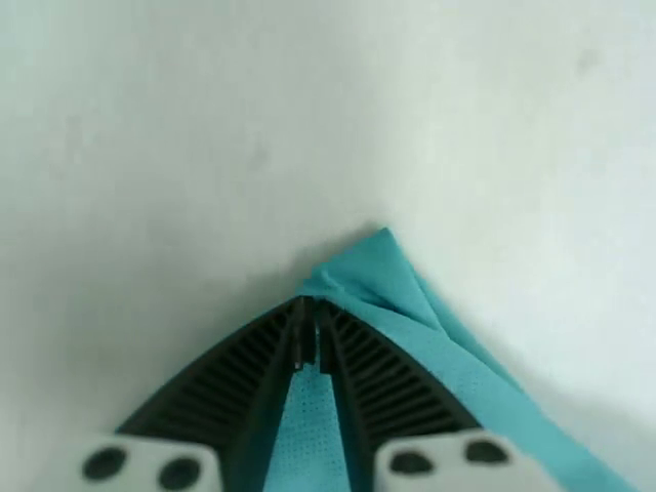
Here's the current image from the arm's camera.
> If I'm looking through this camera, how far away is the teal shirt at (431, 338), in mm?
140 mm
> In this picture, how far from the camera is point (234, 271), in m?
0.137 m
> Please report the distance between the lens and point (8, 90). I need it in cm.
12.3 cm
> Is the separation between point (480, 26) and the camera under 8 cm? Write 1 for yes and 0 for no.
0
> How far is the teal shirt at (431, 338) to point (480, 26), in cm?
9.0 cm
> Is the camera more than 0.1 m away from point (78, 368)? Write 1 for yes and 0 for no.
1
